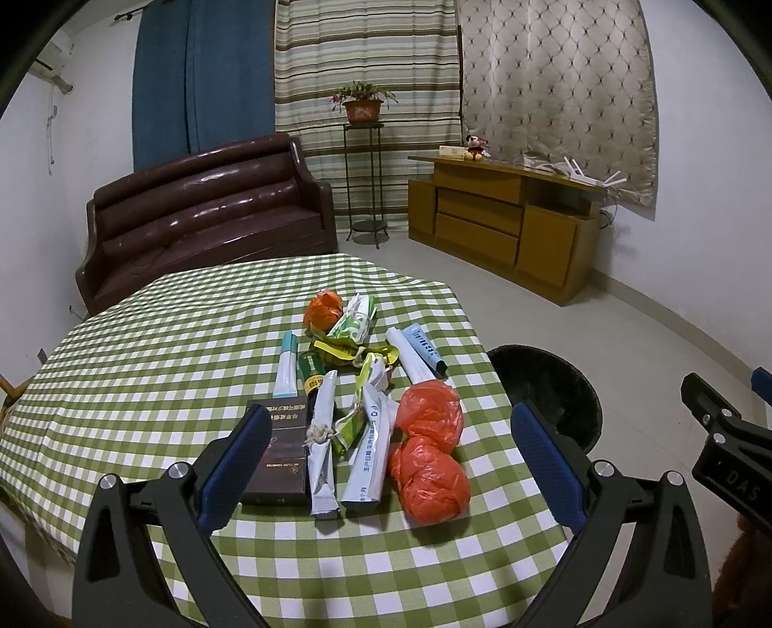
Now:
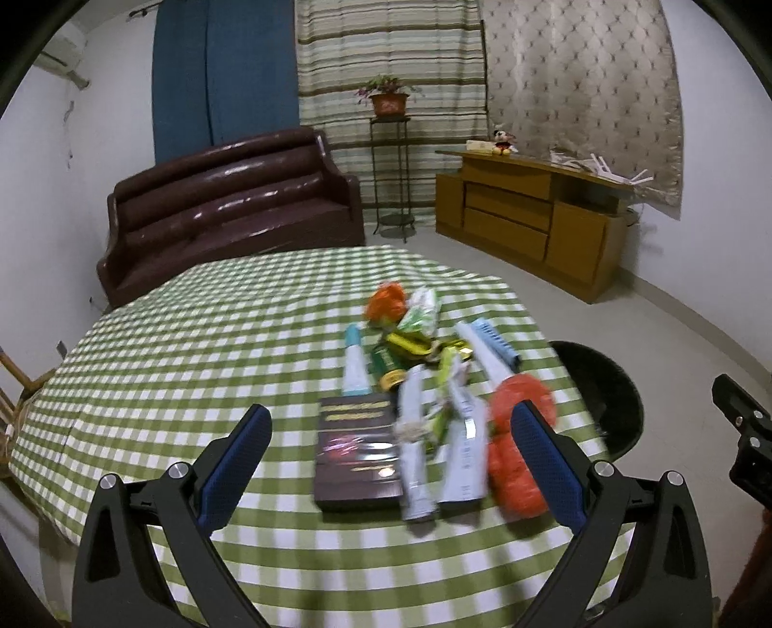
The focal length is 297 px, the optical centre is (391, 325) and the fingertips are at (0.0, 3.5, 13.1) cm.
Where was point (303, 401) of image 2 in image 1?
[238, 403]
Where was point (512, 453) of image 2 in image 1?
[410, 458]
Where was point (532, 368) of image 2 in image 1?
[461, 373]
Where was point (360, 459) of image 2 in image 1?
[275, 456]
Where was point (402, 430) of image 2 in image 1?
[311, 431]
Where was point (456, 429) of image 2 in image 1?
[365, 433]
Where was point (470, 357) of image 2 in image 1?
[395, 362]
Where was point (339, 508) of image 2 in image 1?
[256, 501]
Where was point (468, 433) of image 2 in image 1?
[374, 437]
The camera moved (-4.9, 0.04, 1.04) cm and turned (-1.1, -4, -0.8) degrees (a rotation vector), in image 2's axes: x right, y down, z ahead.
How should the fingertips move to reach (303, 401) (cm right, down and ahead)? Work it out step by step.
Same point in image 1: (238, 403)
Lens distortion: too large to triangulate
Depth by eye ≈ 24.2 cm
Right of the camera ≈ -7.5 cm
Down from the camera ≈ 6.5 cm
From the fingertips = (right, down, depth) - fingertips = (-7.5, 6.5, 24.2) - (0.0, 3.5, 13.1) = (-7.5, 3.0, 11.1) cm
Between the fingers? no
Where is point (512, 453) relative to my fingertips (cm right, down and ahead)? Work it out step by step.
Same point in image 1: (410, 458)
Lens distortion: too large to triangulate
Depth by eye ≈ 14.9 cm
Right of the camera ≈ 7.0 cm
Down from the camera ≈ 7.4 cm
From the fingertips = (right, down, depth) - fingertips = (7.0, 7.4, 14.9) - (0.0, 3.5, 13.1) = (7.0, 3.9, 1.8) cm
Between the fingers? no
